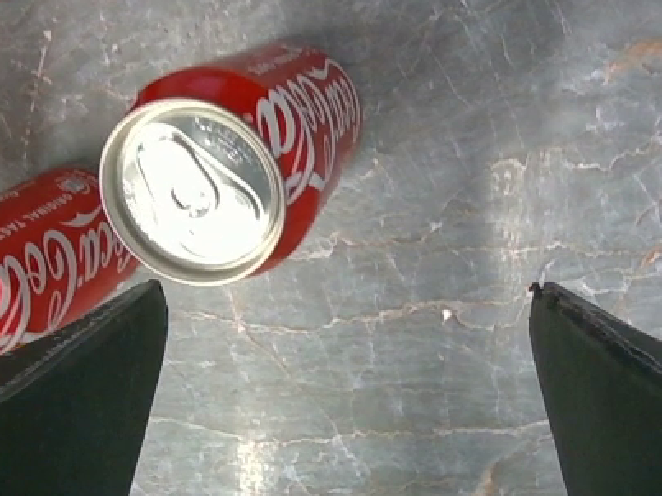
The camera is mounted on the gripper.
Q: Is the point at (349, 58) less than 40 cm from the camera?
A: yes
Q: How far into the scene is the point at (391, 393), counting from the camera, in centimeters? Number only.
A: 32.7
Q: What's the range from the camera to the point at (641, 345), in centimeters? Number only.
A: 10.1
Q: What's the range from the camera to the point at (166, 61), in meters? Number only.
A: 0.283
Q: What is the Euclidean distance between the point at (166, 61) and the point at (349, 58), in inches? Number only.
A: 3.2
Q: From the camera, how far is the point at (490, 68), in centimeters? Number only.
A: 25.9
